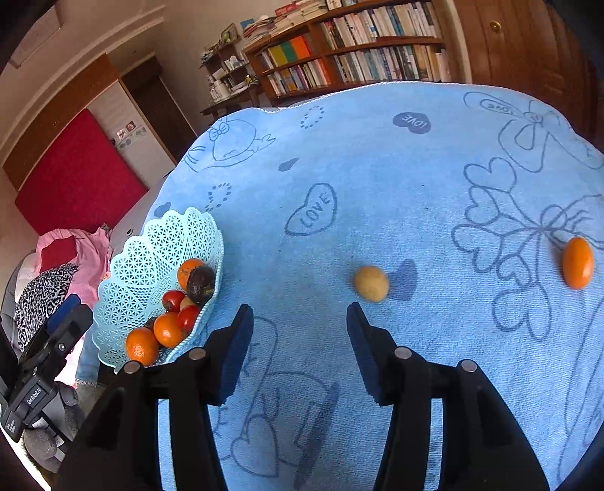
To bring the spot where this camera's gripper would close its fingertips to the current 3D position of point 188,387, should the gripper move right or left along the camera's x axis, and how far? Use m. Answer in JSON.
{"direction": "left", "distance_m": 0.036}

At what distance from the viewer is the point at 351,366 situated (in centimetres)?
14.6

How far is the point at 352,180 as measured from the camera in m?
0.265

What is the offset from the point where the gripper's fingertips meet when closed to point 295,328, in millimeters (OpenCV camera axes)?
(-5, 28, 53)

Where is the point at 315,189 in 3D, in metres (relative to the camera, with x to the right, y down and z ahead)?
(0.019, -0.073, 0.278)

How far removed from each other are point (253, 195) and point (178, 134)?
563.7cm

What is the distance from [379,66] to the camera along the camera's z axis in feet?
3.255

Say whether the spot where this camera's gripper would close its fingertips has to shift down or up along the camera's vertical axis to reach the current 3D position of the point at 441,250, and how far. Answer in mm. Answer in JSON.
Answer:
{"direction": "up", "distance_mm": 35}

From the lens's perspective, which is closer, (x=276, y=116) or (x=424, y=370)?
(x=424, y=370)

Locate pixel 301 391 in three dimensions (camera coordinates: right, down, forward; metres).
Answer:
(0.001, 0.103, 0.146)

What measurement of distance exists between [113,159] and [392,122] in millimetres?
3492

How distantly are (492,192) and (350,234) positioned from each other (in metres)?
0.164

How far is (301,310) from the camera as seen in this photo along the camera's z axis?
0.625ft

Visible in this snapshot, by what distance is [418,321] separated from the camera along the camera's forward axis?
0.147 metres

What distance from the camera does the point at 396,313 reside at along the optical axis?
15.7 cm

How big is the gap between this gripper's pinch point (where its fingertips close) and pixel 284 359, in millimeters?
65

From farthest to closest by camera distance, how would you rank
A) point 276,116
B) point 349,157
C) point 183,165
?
point 276,116 → point 183,165 → point 349,157

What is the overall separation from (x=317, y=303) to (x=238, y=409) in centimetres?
11.2

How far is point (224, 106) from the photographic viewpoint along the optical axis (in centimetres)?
202.5

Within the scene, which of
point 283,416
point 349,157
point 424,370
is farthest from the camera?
point 349,157

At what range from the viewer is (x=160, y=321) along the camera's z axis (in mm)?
191

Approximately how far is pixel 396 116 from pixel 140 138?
12.339 feet

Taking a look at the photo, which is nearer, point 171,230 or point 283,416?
point 283,416

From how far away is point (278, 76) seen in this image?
1.582 m

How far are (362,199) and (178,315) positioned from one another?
22.3 cm

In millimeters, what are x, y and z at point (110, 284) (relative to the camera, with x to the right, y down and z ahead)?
(-268, 50, 245)

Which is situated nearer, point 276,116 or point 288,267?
point 288,267
